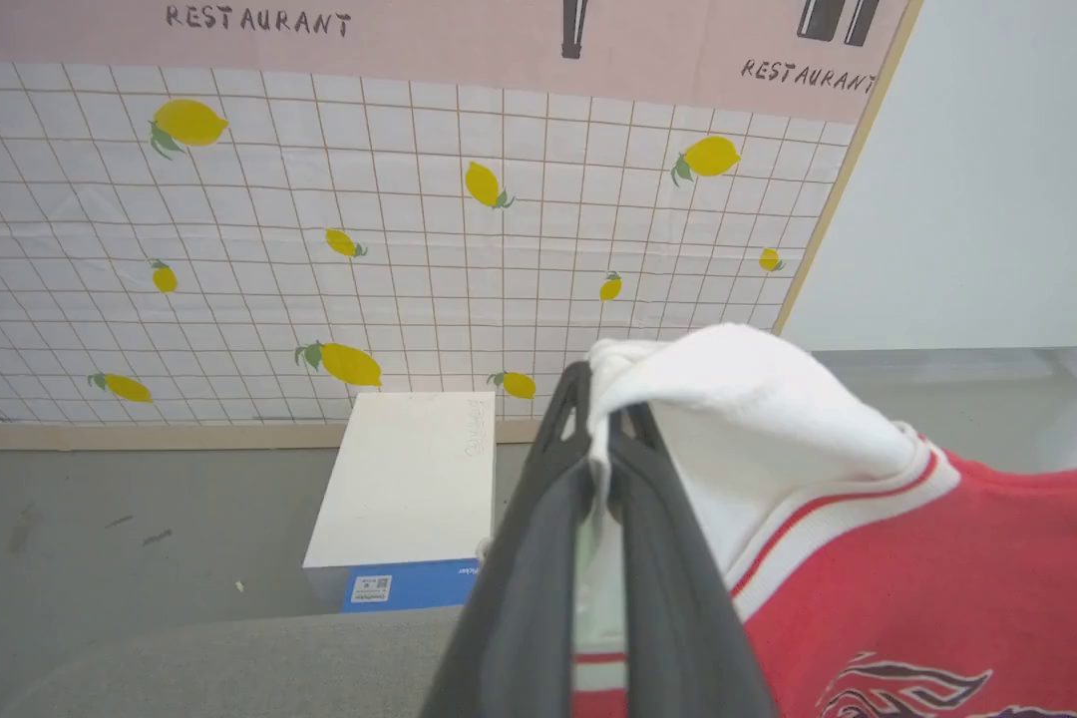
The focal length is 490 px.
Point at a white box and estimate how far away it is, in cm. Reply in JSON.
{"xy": [404, 490], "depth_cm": 67.2}
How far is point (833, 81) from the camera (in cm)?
58.1
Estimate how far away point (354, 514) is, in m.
0.638
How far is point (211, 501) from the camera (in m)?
0.778
